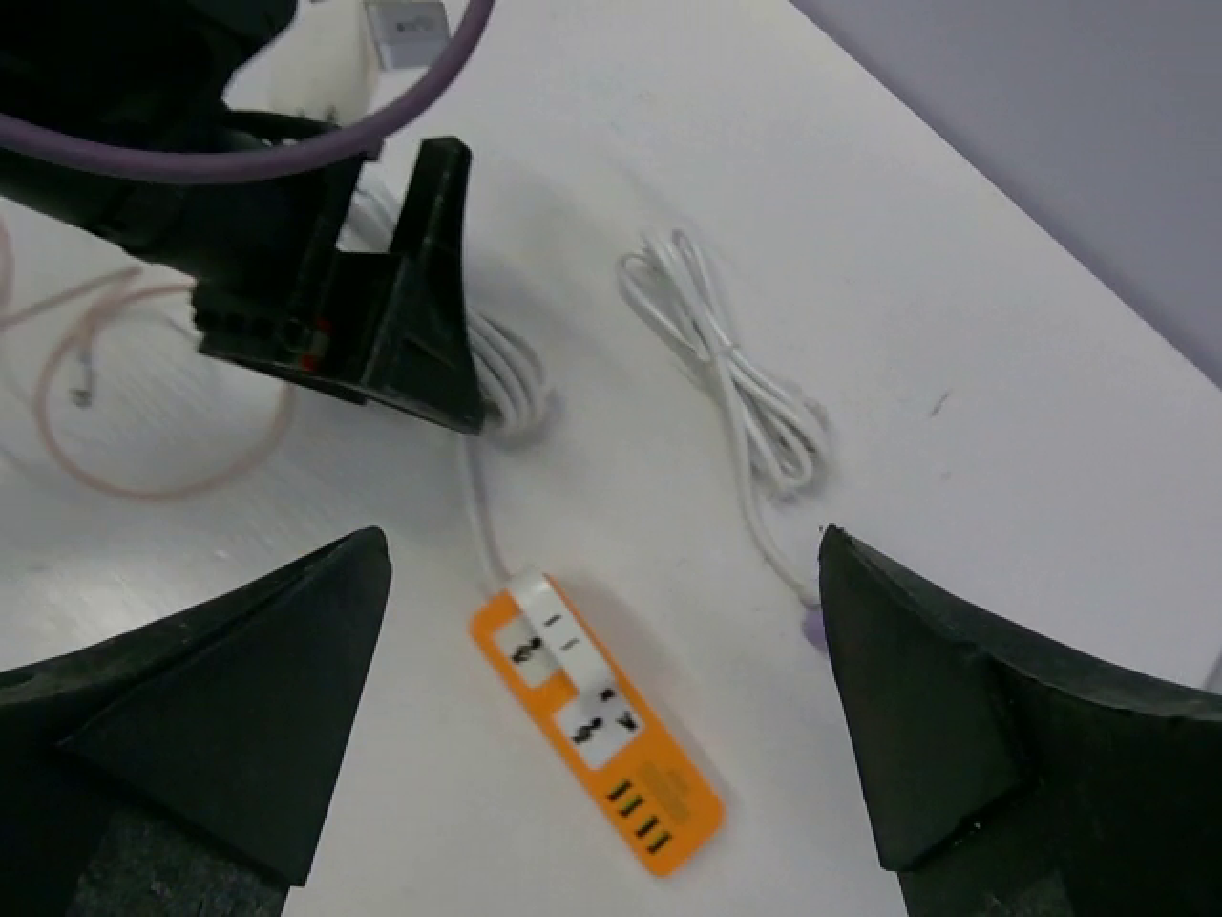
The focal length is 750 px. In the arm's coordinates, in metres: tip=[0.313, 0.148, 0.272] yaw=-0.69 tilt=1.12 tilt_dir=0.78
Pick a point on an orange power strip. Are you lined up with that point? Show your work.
Orange power strip: pixel (531, 635)
Spot straight below the gripper: (530, 598)
Offset right in the picture ≈ 0.002 m
Offset up in the picture ≈ -0.018 m
Picture right, in the arm's axes = (cos(yaw), sin(yaw)) = (cos(-0.69), sin(-0.69)) = (0.771, -0.637)
Picture up, in the arm's axes = (-sin(yaw), cos(yaw)) = (0.637, 0.771)
Move = offset right · picture right + offset up · picture up = 0.002 · (0.771, -0.637) + (-0.018) · (0.637, 0.771) = (-0.010, -0.015) m
New position = tip + move = (0.313, 0.148) + (-0.010, -0.015) = (0.303, 0.133) m
Distance to move = √((-0.010)² + (-0.015)²) = 0.018 m
Lined up (within 0.02 m)? 0.018 < 0.02, so yes
